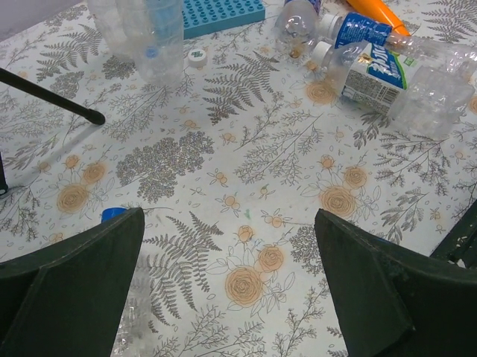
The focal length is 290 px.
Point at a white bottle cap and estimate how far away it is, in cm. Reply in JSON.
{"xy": [326, 24], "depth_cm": 42.7}
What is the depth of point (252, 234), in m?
0.333
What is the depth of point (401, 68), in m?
0.351
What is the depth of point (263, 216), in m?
0.343
